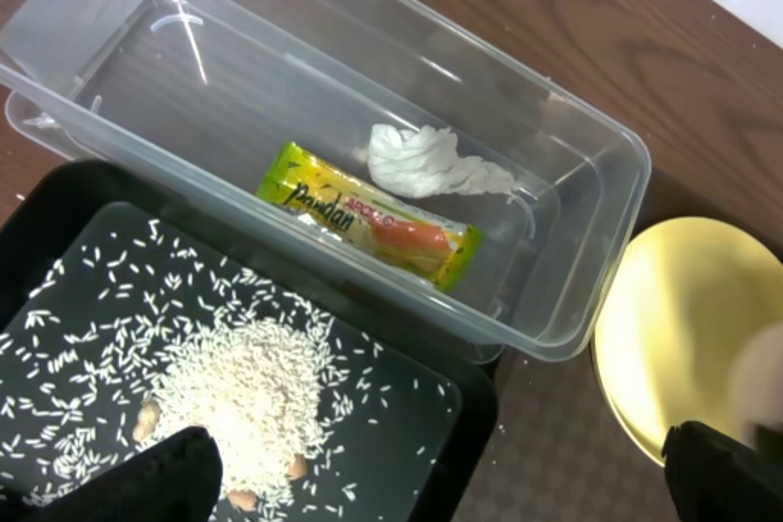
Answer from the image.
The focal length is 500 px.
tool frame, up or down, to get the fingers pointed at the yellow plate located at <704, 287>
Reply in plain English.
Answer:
In the gripper's own frame, the vertical direction toward the yellow plate located at <704, 287> is down.
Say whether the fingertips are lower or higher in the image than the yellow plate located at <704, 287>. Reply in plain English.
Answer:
The fingertips are lower in the image.
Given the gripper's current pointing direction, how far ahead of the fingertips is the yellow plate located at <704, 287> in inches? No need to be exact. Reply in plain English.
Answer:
Approximately 10 inches.
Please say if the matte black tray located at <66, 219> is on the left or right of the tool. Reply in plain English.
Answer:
Easy: left.
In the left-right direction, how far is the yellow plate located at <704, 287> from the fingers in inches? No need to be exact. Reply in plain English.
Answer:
Roughly 8 inches right for the yellow plate located at <704, 287>.
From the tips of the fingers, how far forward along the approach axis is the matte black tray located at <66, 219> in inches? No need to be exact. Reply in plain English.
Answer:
Still 7 inches.
